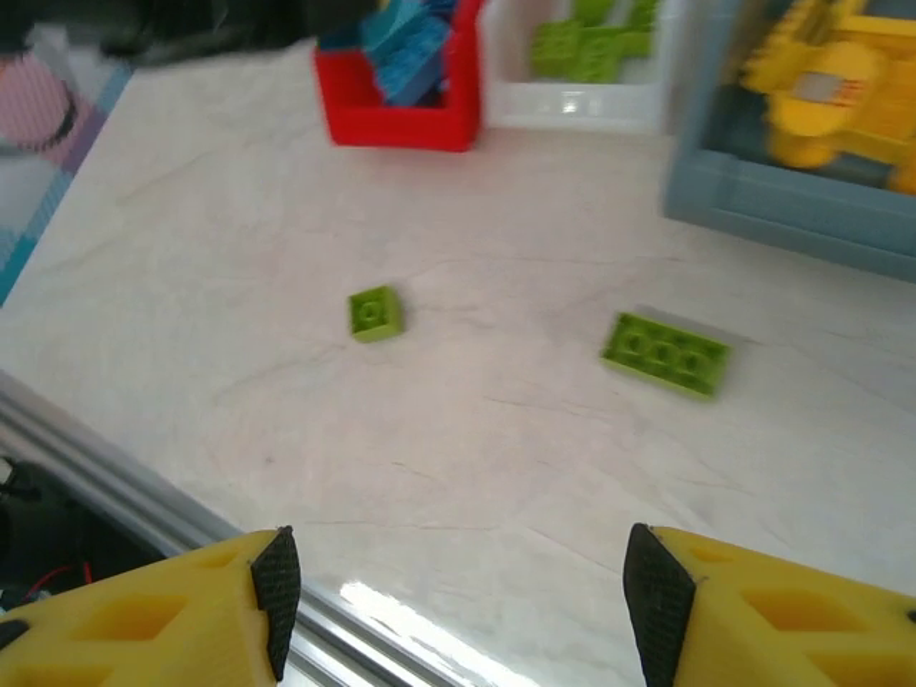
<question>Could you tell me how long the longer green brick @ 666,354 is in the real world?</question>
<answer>Looks like 6.5 cm.</answer>
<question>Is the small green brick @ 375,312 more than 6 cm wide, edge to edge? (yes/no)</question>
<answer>No</answer>
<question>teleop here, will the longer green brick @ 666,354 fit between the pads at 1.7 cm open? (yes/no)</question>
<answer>No</answer>
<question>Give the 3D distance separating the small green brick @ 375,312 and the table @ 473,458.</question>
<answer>It comes to 12.4 cm.</answer>
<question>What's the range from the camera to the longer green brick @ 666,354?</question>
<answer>31.5 cm or so.</answer>
